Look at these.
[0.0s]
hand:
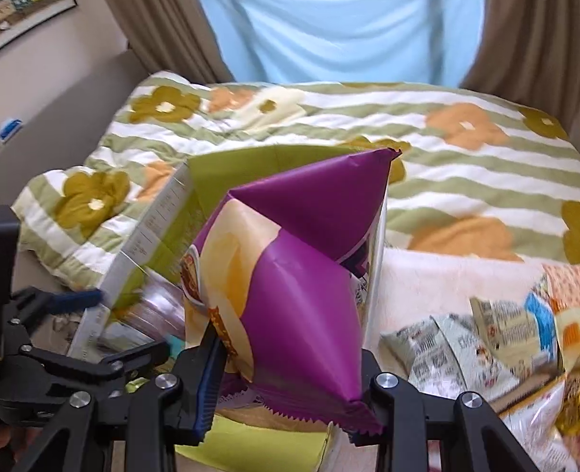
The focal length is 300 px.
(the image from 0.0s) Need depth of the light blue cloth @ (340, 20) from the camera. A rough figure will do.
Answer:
104 centimetres
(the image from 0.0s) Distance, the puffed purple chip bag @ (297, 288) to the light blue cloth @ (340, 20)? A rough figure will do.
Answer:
139 centimetres
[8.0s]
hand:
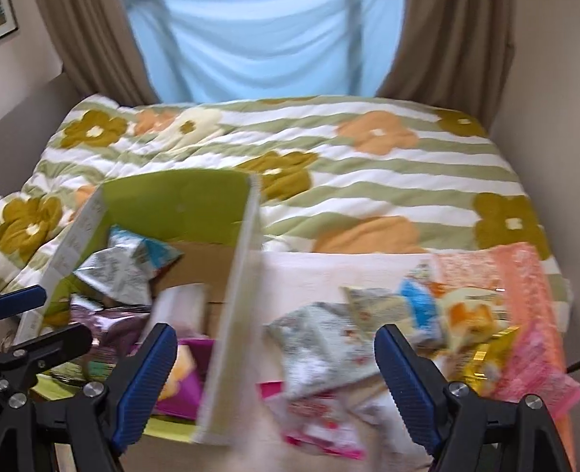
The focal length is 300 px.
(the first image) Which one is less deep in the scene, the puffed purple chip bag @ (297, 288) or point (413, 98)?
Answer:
the puffed purple chip bag @ (297, 288)
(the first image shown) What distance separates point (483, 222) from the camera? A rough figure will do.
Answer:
55 centimetres
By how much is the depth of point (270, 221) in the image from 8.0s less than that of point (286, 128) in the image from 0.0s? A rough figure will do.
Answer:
22 centimetres
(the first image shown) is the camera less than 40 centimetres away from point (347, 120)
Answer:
no
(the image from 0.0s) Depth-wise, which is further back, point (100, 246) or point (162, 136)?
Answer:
point (162, 136)
